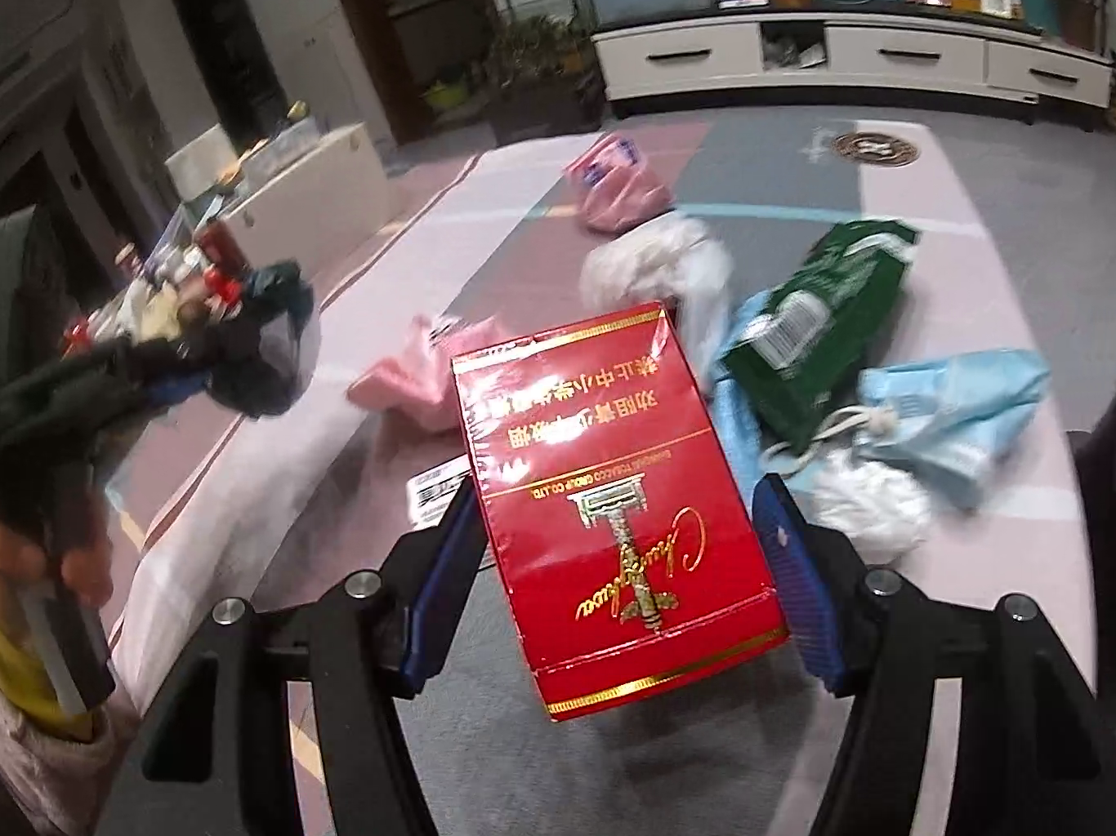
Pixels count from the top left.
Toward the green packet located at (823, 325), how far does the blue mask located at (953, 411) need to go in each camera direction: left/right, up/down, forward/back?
Left by 3.7 cm, up by 3.2 cm, forward by 4.2 cm.
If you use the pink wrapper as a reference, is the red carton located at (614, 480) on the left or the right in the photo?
Right.
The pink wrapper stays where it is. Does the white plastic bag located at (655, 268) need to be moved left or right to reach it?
Left.
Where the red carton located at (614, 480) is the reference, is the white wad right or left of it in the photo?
Right.
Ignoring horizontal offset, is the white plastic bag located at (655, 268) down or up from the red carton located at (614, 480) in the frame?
Up.
